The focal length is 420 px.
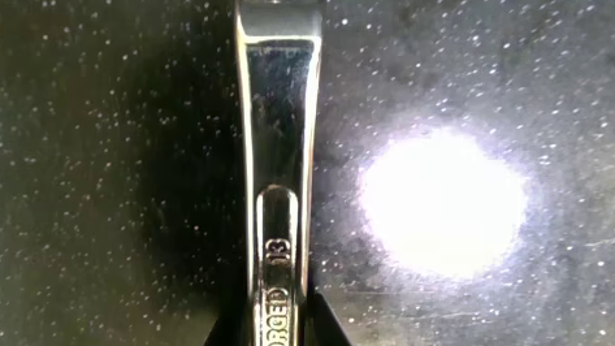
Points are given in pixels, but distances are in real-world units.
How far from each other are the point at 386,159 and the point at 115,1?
2.57 inches

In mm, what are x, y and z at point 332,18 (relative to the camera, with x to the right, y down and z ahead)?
(5, -31, 86)

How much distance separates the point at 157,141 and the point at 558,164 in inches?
3.52

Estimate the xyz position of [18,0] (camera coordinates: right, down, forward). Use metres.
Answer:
(-0.057, -0.034, 0.077)

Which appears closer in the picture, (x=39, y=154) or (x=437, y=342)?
(x=39, y=154)

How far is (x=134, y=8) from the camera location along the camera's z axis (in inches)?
3.15

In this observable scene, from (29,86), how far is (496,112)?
0.325 feet

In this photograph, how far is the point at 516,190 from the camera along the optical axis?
0.332ft

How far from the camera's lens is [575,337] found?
114mm

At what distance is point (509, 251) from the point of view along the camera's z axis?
0.105 m

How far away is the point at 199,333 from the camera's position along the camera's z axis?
10.2cm

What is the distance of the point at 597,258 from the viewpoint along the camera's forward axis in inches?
4.27

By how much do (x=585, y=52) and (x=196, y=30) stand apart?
8.1cm

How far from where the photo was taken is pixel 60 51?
8.0 centimetres

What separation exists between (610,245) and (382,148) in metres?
0.061

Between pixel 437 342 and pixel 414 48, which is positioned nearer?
pixel 414 48

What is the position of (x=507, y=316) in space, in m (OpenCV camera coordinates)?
(0.049, 0.036, 0.111)

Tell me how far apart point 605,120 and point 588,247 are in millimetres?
31

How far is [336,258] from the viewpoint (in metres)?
0.100

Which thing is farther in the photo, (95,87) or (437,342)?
(437,342)

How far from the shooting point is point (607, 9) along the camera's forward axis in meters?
0.092
